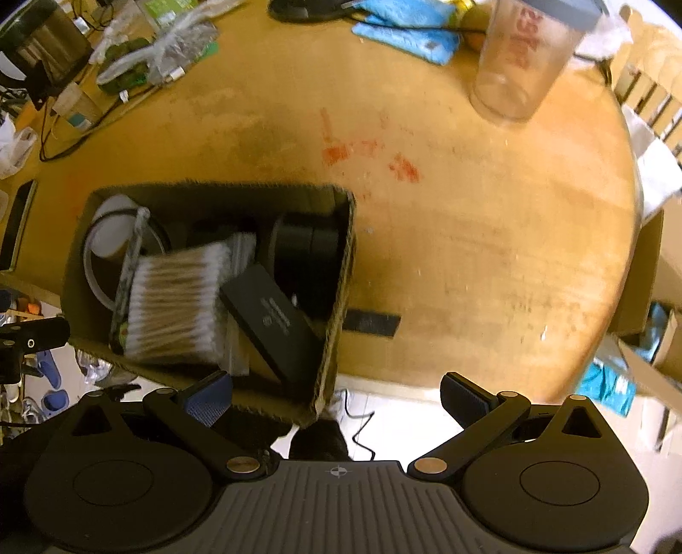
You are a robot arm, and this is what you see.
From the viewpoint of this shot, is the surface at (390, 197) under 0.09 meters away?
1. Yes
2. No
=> 2
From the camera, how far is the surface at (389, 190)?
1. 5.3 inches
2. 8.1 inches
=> 2
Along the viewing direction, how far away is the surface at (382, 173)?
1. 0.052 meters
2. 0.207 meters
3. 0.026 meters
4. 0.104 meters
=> 2
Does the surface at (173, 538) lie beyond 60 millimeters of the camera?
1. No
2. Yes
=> 1
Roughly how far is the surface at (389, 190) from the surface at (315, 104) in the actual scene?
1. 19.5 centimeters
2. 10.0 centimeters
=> 2
